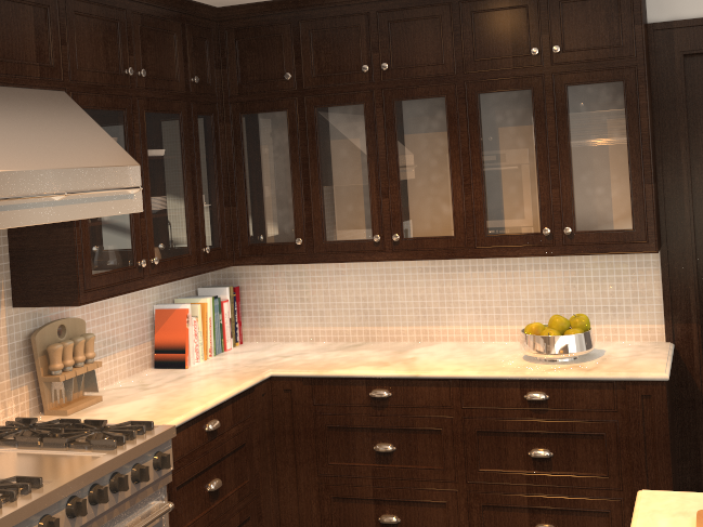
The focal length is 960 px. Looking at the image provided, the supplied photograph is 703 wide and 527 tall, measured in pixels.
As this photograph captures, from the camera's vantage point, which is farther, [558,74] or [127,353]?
[127,353]

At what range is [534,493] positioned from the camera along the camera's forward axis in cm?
397

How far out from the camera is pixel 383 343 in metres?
4.73

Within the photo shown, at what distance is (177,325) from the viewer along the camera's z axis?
448cm

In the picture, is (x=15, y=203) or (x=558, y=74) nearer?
(x=15, y=203)

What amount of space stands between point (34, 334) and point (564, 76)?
2.39m

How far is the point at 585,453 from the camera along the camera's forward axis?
3884mm

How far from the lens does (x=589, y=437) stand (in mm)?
3869

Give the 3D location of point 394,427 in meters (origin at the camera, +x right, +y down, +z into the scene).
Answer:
(0.19, 0.69, 4.15)

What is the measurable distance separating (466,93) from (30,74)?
184 centimetres

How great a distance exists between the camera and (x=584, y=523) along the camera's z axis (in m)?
3.92

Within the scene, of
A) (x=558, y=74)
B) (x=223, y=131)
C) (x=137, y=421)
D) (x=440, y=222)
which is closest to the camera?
(x=137, y=421)

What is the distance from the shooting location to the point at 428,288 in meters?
4.65

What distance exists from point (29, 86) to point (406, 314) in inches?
84.8

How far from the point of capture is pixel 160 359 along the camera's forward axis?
4499 mm

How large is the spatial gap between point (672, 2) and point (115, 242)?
8.50 feet

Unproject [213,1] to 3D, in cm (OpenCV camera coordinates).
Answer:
(-64, -122, 437)

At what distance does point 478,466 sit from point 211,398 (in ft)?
3.72

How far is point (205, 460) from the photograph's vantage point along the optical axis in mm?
3790

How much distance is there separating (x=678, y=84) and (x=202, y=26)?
2187mm

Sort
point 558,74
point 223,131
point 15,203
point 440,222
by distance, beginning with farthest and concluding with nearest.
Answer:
1. point 223,131
2. point 440,222
3. point 558,74
4. point 15,203

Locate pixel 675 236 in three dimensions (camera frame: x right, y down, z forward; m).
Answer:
(1.44, -0.12, 4.22)

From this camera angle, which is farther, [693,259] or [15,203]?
[693,259]
